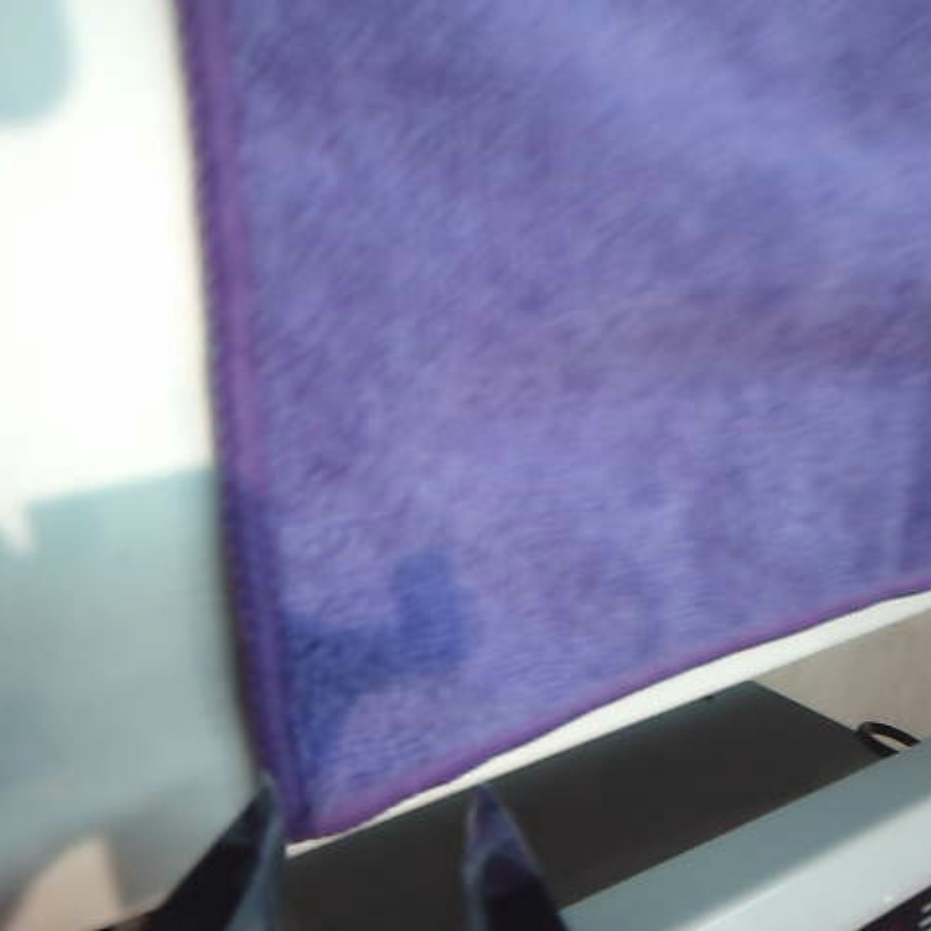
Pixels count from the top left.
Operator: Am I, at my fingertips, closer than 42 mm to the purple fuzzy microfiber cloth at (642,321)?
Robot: No
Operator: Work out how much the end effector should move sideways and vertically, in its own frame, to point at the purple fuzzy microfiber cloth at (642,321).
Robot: Right by 39 mm and up by 29 mm
